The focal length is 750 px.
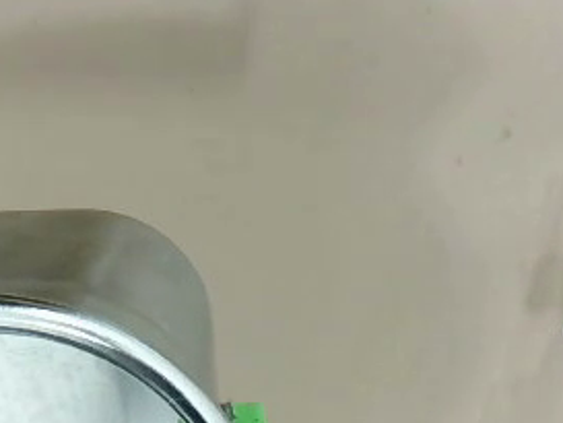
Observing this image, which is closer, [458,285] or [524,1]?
[524,1]

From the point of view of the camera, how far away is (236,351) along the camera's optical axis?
378 mm

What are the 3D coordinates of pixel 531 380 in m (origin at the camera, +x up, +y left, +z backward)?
(-0.089, -0.137, -0.387)

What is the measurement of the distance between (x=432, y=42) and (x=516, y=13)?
0.141 ft

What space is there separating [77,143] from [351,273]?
146mm

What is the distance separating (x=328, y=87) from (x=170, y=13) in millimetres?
79

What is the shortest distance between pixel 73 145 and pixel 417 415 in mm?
228

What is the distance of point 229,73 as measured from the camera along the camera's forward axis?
1.103 ft

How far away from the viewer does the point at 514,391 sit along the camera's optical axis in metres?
0.389

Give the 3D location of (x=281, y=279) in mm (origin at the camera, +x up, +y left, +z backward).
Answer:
(-33, 0, -367)

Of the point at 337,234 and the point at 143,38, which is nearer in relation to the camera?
the point at 143,38

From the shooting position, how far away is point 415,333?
0.378 m

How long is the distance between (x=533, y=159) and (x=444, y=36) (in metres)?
0.074

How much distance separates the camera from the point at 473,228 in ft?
1.184

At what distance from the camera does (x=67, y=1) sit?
0.324m

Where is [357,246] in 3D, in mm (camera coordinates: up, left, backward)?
(-17, -37, -363)

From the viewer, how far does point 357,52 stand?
0.335m

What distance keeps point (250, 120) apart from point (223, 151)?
0.019 m

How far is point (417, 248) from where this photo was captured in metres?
0.363

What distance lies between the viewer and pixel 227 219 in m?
0.357
